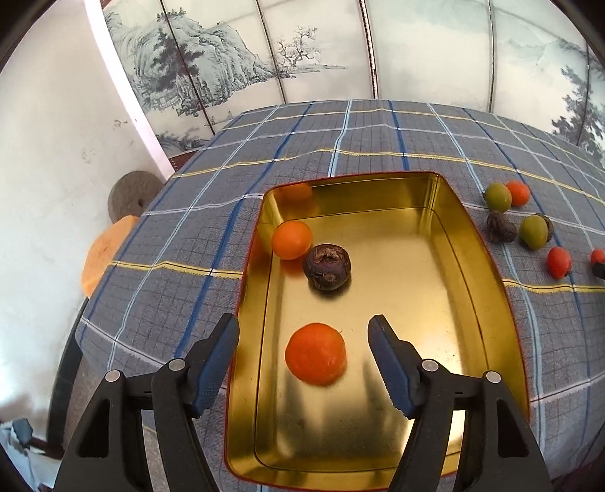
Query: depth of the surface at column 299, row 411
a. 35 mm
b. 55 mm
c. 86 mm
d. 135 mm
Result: d
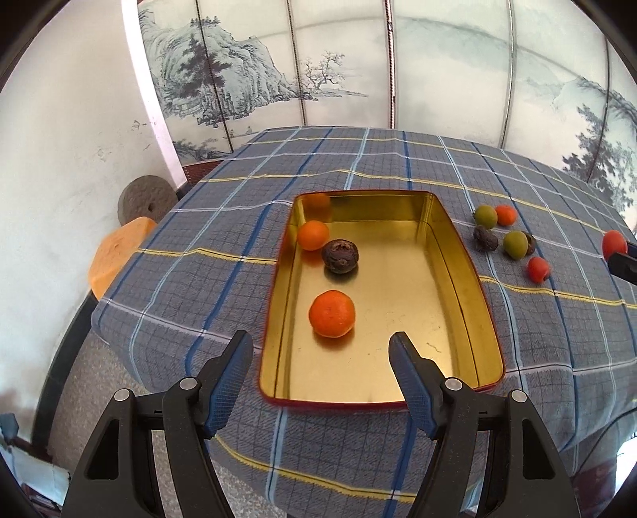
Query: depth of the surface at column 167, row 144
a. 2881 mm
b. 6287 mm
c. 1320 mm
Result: c
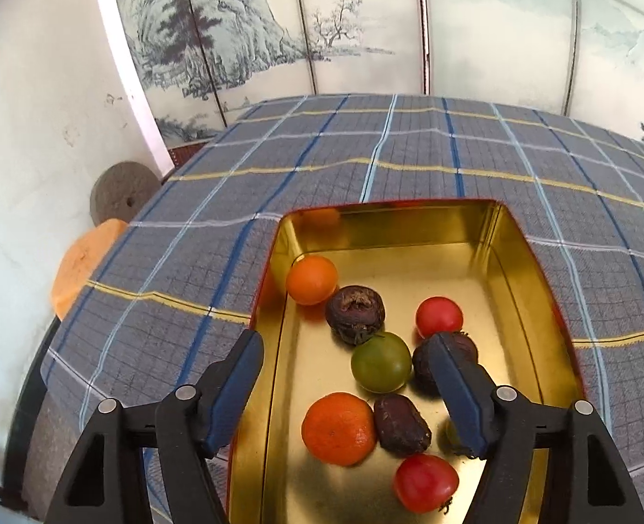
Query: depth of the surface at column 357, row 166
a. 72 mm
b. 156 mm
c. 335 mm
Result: c
